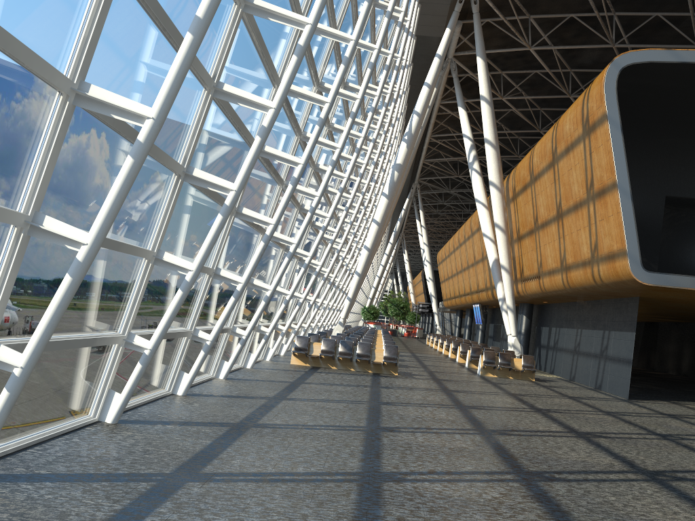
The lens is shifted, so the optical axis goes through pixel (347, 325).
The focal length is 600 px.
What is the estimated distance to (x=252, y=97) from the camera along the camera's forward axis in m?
7.45

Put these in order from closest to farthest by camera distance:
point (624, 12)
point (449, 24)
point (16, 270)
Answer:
1. point (16, 270)
2. point (449, 24)
3. point (624, 12)

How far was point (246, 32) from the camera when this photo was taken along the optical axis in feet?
26.4

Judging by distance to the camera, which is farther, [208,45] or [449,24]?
[449,24]

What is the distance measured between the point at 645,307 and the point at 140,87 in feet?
69.4

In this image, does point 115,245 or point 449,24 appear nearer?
point 115,245

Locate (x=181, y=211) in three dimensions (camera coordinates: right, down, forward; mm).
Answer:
(-2236, -1539, 8063)

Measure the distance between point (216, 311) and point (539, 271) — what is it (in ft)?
45.1

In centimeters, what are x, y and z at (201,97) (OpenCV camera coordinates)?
(-180, -282, 739)

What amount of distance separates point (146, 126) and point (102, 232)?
2.98 ft

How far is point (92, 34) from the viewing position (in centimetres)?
476

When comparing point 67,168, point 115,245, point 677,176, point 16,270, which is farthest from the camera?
point 677,176

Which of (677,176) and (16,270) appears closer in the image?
(16,270)

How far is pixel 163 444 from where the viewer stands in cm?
675

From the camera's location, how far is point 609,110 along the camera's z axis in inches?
549

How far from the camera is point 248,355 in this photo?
51.5 feet

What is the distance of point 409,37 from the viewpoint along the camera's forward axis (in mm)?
20650

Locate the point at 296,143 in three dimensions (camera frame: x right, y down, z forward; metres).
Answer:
(-1.10, -3.91, 12.84)

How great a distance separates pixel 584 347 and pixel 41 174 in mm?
20217

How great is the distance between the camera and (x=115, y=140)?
580 centimetres

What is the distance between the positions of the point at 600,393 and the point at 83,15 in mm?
17638

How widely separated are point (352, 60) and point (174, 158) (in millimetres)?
9753

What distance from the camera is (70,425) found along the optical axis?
705 centimetres
